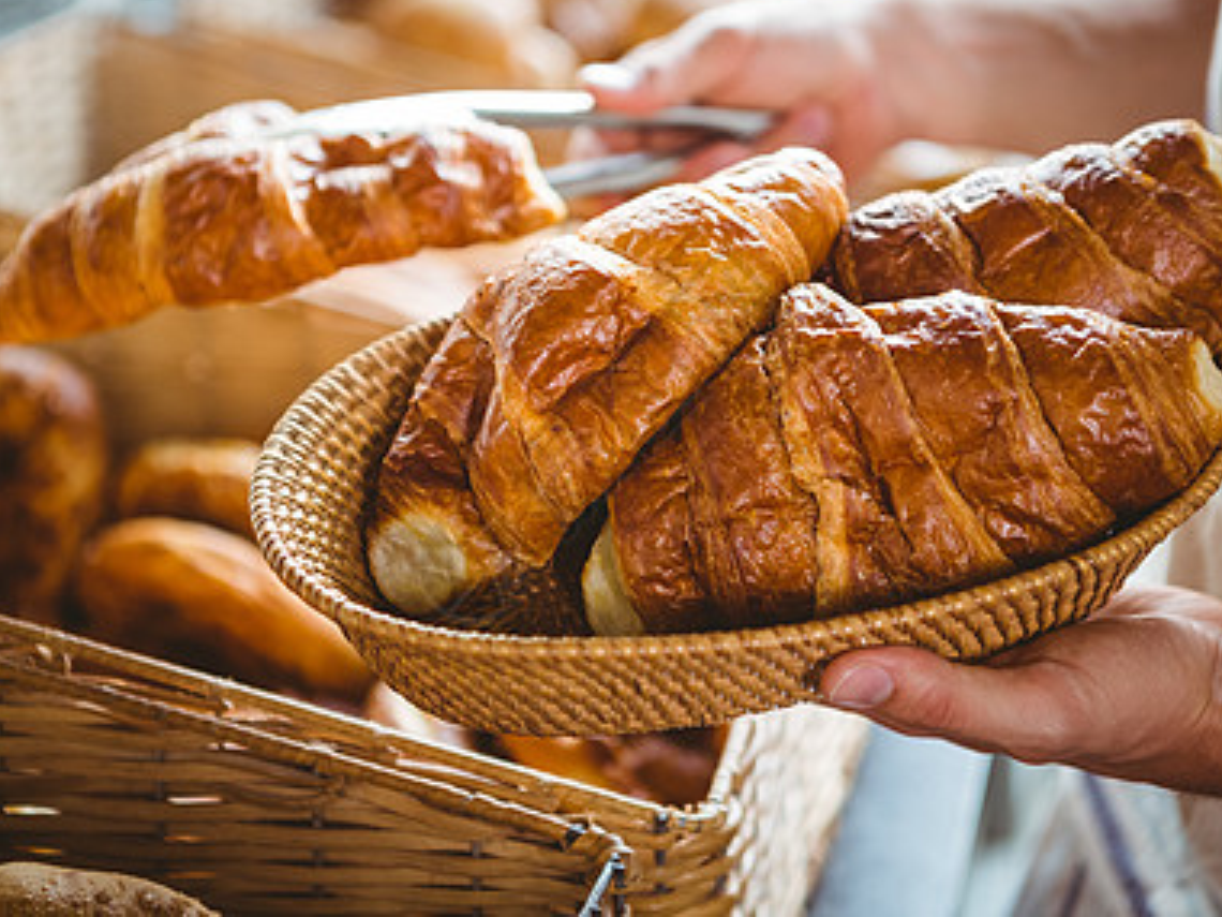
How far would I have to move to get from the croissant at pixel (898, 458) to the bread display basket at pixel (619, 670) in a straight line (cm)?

Roughly 9.2 centimeters

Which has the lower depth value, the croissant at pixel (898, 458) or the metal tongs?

The croissant

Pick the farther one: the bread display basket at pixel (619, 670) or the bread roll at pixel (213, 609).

The bread roll

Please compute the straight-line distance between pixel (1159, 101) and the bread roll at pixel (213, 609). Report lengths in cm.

Roughly 44.6 centimeters

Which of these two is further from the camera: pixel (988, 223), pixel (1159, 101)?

Pixel (1159, 101)

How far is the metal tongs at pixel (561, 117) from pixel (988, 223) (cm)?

Roughly 17.5 centimeters

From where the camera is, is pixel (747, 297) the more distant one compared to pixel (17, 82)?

No

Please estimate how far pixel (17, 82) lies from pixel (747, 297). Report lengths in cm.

Roughly 65.4 centimeters

